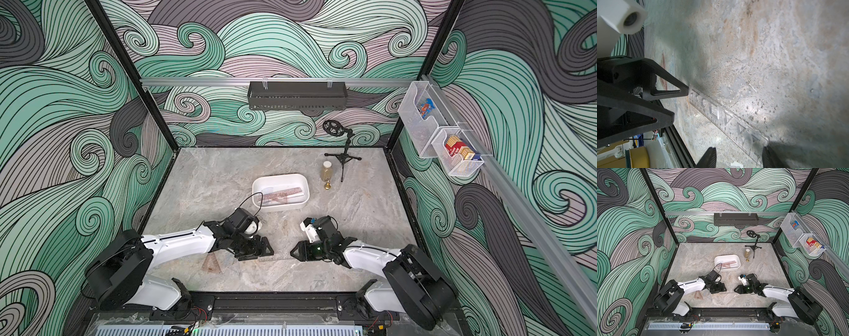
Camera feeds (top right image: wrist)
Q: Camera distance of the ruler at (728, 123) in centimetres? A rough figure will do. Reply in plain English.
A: Around 13 cm.
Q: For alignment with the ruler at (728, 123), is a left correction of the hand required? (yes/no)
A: Yes
